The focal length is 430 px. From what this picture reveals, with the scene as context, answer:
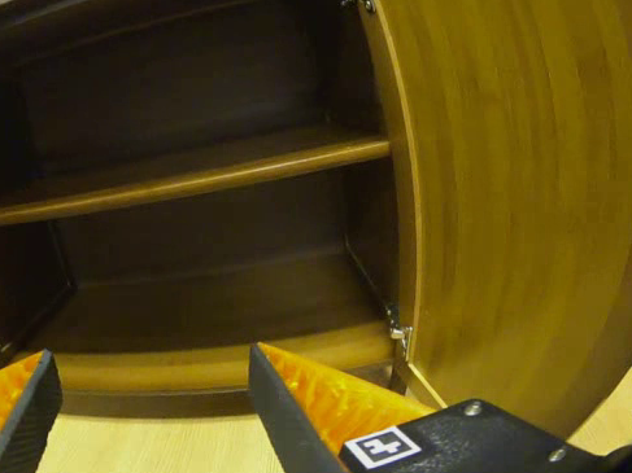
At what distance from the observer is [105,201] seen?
1.229ft

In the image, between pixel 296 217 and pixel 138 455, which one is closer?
pixel 138 455

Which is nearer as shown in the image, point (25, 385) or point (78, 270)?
point (25, 385)

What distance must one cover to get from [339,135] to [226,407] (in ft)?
1.467

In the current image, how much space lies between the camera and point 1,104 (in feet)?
1.697

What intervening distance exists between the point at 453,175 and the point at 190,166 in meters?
0.299

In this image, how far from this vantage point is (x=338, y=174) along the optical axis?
76.7 centimetres

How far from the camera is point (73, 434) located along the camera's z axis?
469 mm

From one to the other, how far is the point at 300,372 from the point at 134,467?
45.9cm

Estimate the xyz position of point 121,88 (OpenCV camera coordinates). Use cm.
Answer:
(-33.3, -29.7, 62.9)

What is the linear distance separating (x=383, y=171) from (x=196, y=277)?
1.545ft

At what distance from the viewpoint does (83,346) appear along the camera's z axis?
0.564 meters

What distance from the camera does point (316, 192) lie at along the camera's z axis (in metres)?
0.774

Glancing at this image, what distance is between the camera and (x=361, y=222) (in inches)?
25.60

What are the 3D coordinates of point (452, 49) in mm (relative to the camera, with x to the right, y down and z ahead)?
(104, -128, 247)

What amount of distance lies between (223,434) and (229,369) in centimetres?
11.2

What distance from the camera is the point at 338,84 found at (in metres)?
0.545

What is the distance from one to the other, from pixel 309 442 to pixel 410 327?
356mm

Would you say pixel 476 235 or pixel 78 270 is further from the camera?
pixel 78 270

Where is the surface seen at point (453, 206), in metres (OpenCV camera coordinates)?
(0.112, -0.020, 0.320)

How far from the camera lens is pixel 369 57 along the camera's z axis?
1.223 feet

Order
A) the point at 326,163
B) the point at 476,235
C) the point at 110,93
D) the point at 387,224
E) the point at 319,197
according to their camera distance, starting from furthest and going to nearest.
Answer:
the point at 319,197 → the point at 110,93 → the point at 387,224 → the point at 326,163 → the point at 476,235

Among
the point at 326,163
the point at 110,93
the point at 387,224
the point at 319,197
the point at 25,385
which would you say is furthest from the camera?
the point at 319,197
